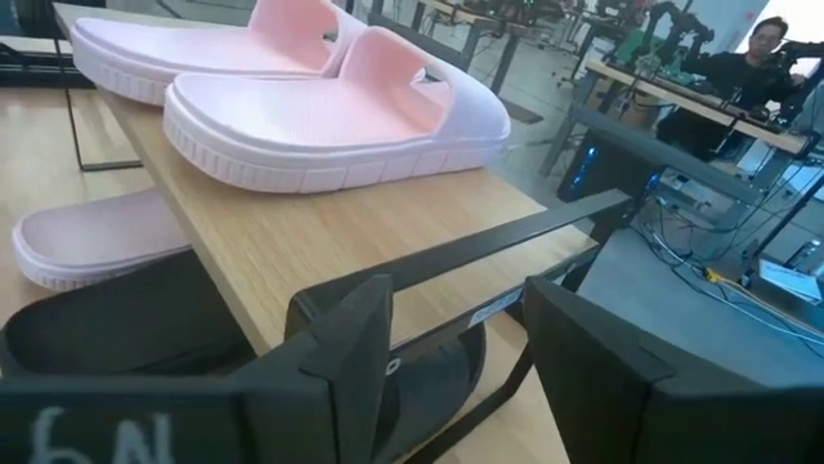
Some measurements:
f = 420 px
- What forward advance puts the fingertips level with the pink slide at <133, 57>?
- roughly 14.7 cm
- Which way is the pink slide at <133, 57> from the fingertips, left or right, and how far?
- left by 16.1 cm
- How far should the fingers shift up or down, in the wrist frame, to be in line with the pink slide at <133, 57>?
- up by 6.5 cm
